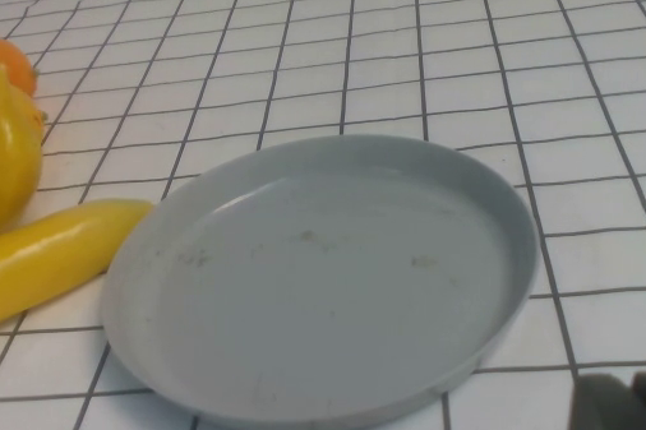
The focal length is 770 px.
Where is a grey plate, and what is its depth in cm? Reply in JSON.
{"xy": [324, 283], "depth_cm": 35.5}
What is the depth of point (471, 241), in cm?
36.1
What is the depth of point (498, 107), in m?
0.458
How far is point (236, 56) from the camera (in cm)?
57.6
